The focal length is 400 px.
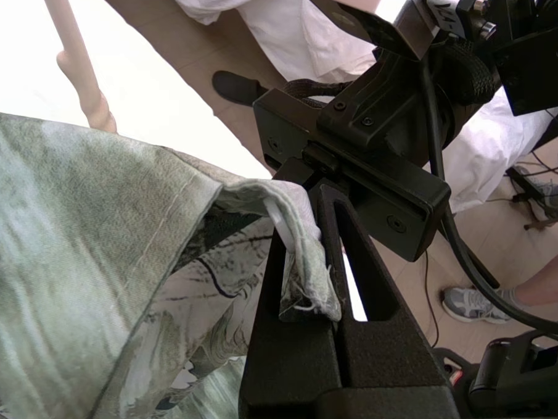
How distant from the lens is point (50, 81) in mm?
561

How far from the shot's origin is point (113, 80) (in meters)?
0.59

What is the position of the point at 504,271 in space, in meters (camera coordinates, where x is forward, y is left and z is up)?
(1.611, -0.909, -0.252)

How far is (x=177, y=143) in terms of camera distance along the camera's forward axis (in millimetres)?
581

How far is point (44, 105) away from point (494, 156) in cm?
94.5

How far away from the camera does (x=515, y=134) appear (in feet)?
3.37

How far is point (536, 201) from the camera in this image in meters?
1.89

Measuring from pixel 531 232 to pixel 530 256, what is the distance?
13.6 cm

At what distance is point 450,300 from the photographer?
1.40 meters

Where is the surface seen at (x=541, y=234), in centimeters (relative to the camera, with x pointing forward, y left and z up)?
(179.9, -118.4, -11.1)

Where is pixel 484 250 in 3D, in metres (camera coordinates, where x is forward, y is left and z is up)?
(1.639, -0.844, -0.170)

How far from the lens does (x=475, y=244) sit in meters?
1.64

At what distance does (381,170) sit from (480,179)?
3.025ft

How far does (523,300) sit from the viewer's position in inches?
49.80

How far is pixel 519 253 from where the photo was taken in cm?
169.4

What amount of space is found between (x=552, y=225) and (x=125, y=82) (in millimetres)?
1969

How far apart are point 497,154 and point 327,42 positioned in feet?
1.63

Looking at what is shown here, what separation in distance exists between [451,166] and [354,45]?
14.57 inches
